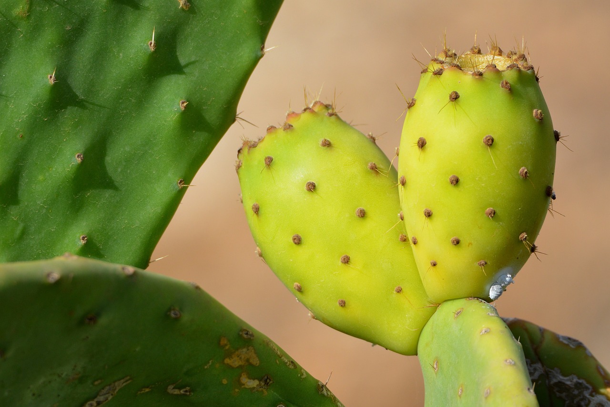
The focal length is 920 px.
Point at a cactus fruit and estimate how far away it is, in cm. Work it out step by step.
Pixel: (475, 172)
Edge pixels: (466, 296), (493, 45)
Apparent span = sqrt((493 - 466)**2 + (296 - 45)**2) = 252 px
Real span ~ 7.8 cm
Distance = focal length * real span / apparent span = 920 * 7.8 / 252 = 28.5 cm
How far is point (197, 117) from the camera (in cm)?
32.9
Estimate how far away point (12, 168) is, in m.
0.317
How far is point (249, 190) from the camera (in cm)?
32.0
